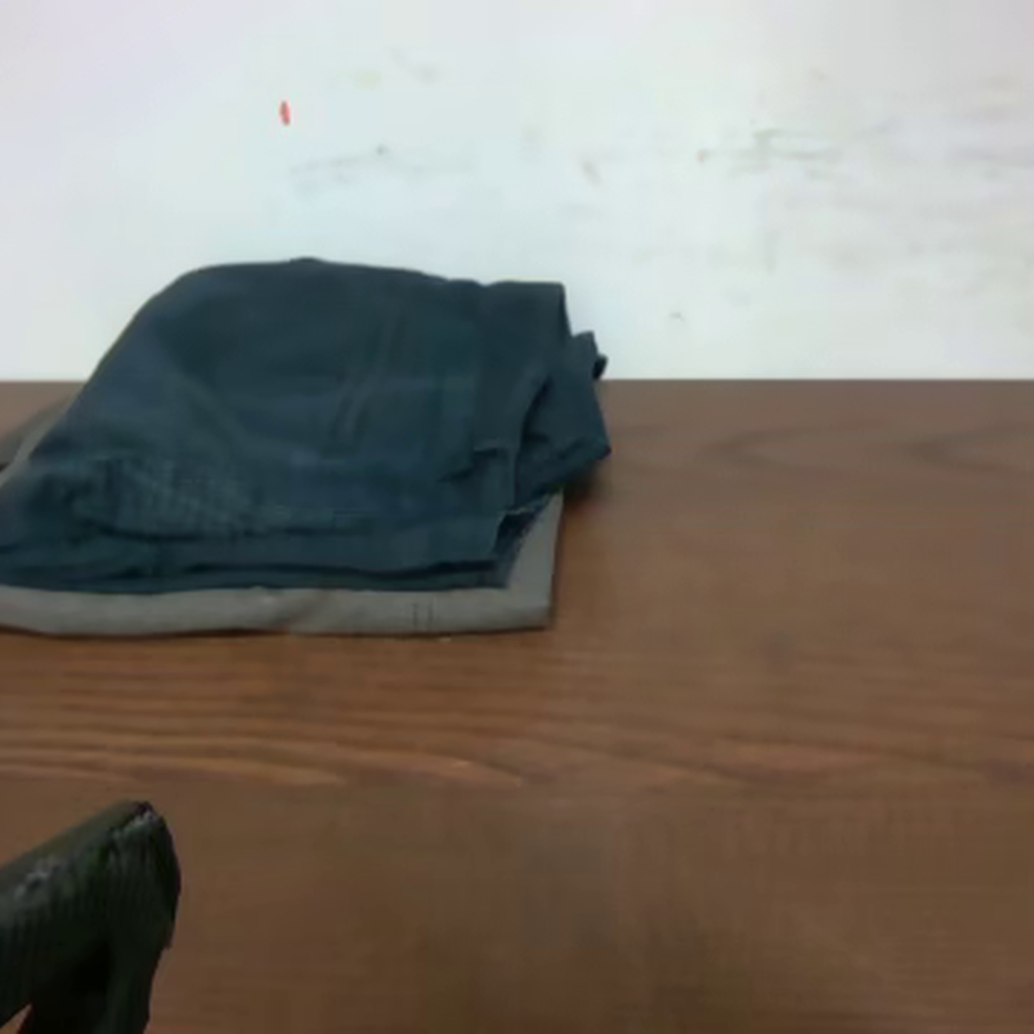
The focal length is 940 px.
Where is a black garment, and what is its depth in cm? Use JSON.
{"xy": [328, 429], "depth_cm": 45.0}
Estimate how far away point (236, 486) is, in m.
0.397
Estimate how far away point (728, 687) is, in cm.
36.2
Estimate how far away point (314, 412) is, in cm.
46.4
